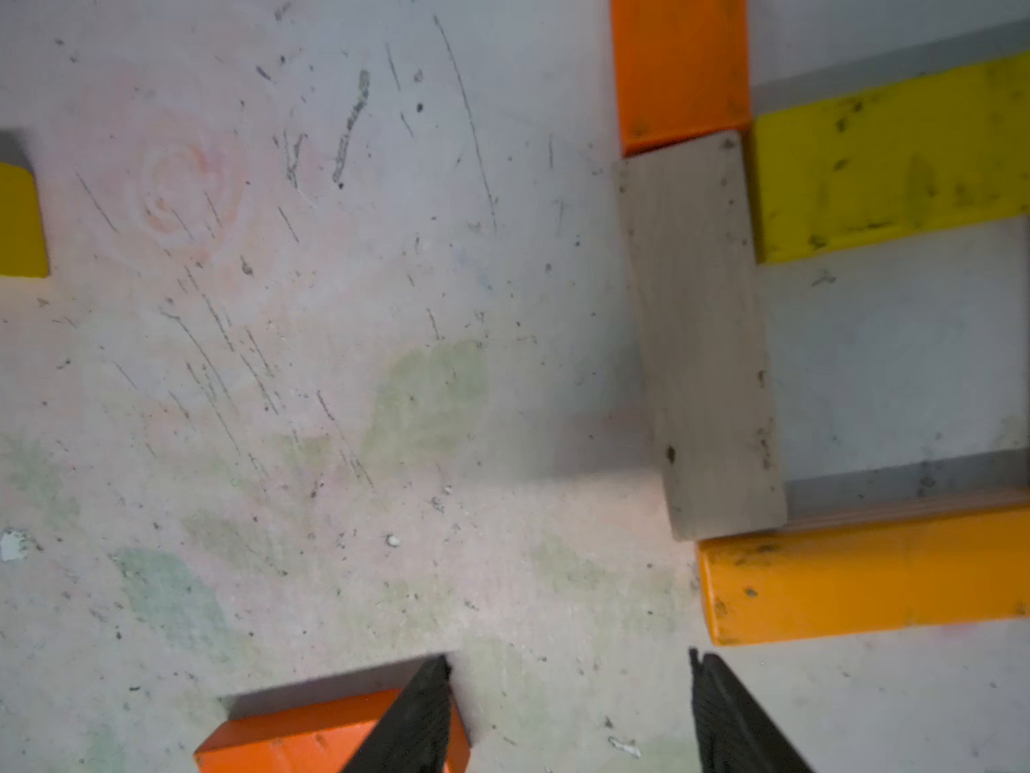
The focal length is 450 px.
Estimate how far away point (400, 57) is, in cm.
12.0
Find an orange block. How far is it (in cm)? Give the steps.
Location: (677, 40)
Edges: (616, 78), (748, 71)
Span in the image = sqrt((748 - 616)^2 + (78 - 71)^2) = 132 px
True span: about 2.8 cm
Depth = focal length * true span / span in the image = 450 * 2.8 / 132 = 9.5 cm
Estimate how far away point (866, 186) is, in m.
0.099
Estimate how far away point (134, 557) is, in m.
0.160
